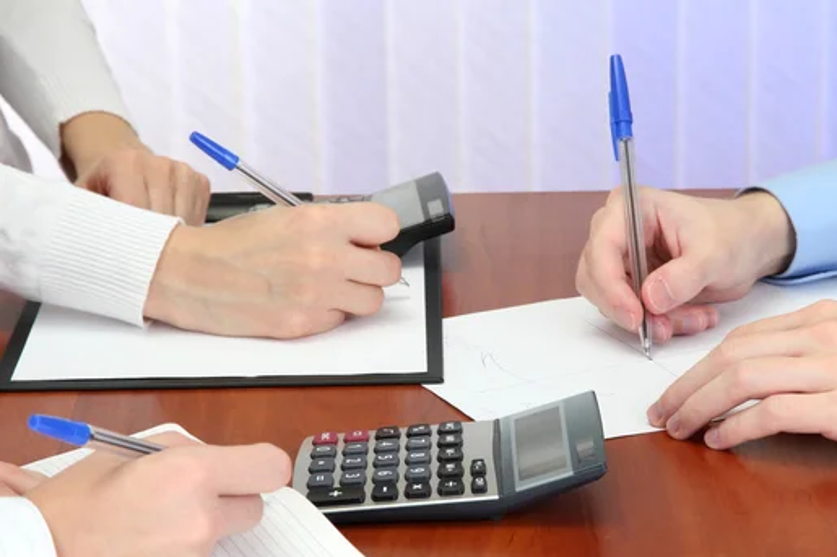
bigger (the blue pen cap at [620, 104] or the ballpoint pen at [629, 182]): ballpoint pen
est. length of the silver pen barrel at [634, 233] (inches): 4.5
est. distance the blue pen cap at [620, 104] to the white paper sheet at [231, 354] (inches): 9.4
